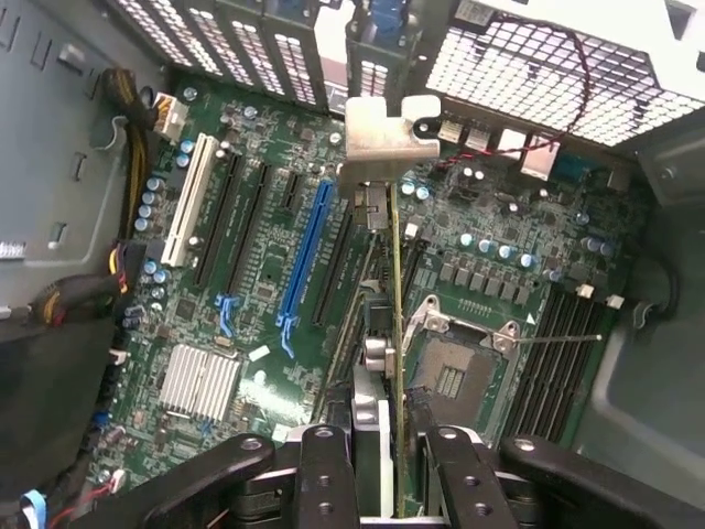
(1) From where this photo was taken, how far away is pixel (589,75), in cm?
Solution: 18 cm
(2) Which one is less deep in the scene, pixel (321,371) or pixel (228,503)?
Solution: pixel (228,503)
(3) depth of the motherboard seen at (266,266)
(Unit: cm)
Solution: 29 cm
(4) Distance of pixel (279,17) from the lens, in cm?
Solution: 18 cm
